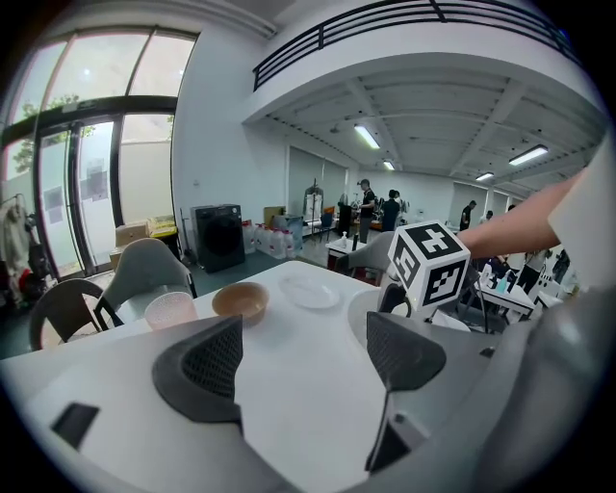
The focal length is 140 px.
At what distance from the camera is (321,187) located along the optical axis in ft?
16.027

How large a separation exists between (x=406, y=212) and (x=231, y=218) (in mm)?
5906

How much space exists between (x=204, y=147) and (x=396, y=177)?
6.144 m

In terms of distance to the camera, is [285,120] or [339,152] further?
[339,152]

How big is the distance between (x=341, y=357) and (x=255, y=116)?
3452mm

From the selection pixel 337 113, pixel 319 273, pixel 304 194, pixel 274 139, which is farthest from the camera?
pixel 304 194

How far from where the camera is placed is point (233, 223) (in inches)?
76.48

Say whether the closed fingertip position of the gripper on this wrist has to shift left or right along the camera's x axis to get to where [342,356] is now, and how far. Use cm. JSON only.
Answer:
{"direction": "right", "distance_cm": 6.2}

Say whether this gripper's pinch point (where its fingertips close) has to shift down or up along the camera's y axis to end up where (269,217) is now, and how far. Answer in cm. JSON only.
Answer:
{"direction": "up", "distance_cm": 74.9}

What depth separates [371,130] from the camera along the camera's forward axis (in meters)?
2.836

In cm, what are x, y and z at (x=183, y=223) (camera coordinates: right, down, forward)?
(-198.9, -34.0, 194.3)

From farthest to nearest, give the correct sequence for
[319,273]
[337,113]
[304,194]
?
1. [304,194]
2. [337,113]
3. [319,273]

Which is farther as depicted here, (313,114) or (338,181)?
(338,181)

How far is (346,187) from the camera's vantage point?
571.4 cm

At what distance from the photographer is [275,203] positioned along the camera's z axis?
3.654 m

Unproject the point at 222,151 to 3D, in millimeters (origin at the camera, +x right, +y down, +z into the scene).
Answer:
(-1632, -1811, 2337)

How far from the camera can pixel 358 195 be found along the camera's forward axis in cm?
573.8

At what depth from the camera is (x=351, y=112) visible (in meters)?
2.237

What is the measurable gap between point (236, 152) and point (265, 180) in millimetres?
911

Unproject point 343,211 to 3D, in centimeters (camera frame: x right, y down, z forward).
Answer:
(137.1, -128.5, 543.6)

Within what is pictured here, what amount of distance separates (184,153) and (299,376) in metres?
3.226

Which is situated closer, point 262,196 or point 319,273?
point 319,273

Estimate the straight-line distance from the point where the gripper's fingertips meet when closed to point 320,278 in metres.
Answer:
0.416

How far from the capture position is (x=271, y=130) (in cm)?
294.1

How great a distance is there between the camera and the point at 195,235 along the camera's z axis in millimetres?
1721

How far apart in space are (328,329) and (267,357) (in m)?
0.149

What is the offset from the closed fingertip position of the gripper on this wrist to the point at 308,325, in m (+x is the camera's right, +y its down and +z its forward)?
(-0.005, 0.138, 0.211)
